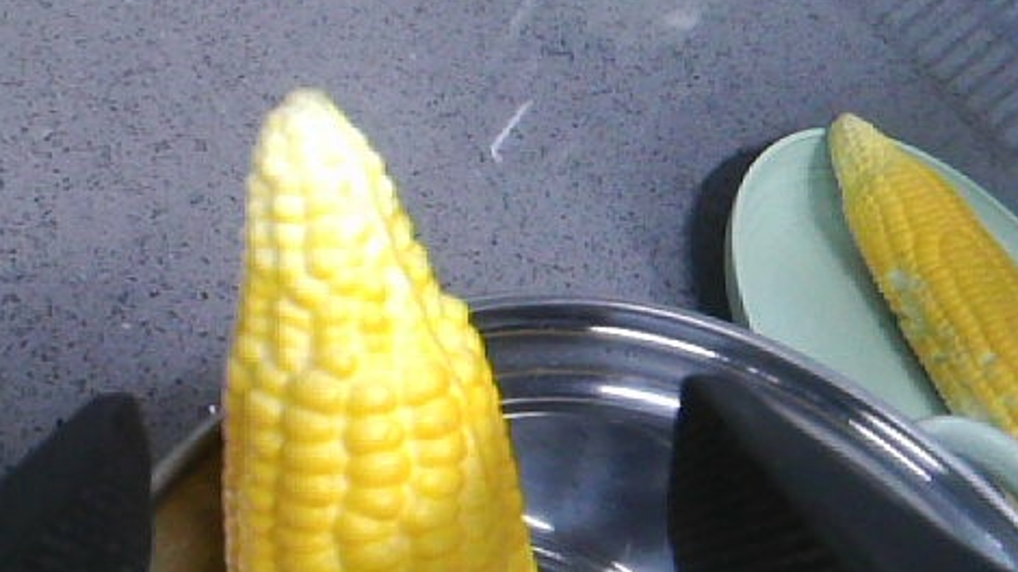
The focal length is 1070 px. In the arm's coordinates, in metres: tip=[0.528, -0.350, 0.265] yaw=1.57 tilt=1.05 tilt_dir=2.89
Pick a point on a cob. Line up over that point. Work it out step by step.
Cob: at (371, 471)
Where the gripper would land: (342, 510)
Gap right in the picture ≈ 0.003 m
Gap up in the picture ≈ 0.004 m
Picture right, in the arm's axes = (cos(yaw), sin(yaw)) = (cos(1.57), sin(1.57)) = (0.001, 1.000)
Picture up, in the arm's axes = (-sin(yaw), cos(yaw)) = (-1.000, 0.001)
Move = gap right * picture right + gap up * picture up = 0.003 * (0.001, 1.000) + 0.004 * (-1.000, 0.001) = (-0.004, 0.003) m
Goal = tip + move = (0.528, -0.350) + (-0.004, 0.003) = (0.524, -0.347) m
Length of the move = sqrt((-0.004)^2 + 0.003^2) = 0.005 m
Already lined up (within 0.02 m)? 0.005 < 0.02, so yes
